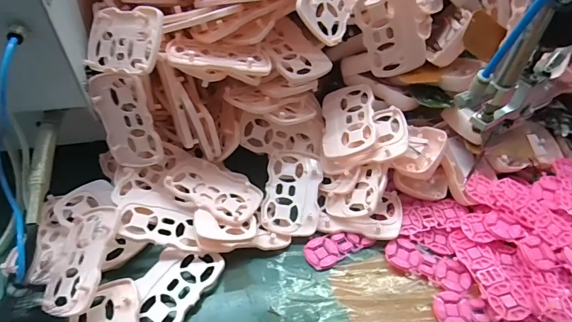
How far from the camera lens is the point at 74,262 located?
0.32m

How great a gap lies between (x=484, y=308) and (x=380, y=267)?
90 millimetres

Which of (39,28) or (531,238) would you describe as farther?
(531,238)

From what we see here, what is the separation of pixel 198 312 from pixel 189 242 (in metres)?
0.06

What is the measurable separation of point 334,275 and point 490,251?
0.472 ft

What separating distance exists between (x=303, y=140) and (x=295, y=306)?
6.71 inches

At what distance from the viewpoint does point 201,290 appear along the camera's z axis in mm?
322

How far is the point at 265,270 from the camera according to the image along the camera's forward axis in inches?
13.61

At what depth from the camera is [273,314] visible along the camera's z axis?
12.58 inches

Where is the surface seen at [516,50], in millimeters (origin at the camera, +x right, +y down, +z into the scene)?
(124, -59, 207)

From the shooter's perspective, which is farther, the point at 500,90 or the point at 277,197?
the point at 277,197

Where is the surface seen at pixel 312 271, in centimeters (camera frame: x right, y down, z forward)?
(2.4, 9.9, 34.7)

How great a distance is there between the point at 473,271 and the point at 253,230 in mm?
198

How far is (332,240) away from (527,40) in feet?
0.75

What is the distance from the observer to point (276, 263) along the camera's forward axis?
1.150ft

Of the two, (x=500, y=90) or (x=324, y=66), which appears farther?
(x=324, y=66)

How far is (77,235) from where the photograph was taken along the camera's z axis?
13.25 inches

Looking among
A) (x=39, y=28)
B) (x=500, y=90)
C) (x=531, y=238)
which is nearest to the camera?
(x=500, y=90)

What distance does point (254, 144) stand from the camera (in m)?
0.40

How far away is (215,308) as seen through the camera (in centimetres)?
32.3

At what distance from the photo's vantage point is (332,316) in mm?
321

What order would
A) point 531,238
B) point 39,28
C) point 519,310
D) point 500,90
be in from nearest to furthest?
point 500,90 < point 39,28 < point 519,310 < point 531,238

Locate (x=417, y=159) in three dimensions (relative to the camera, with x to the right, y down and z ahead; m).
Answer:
(0.126, -0.002, 0.368)
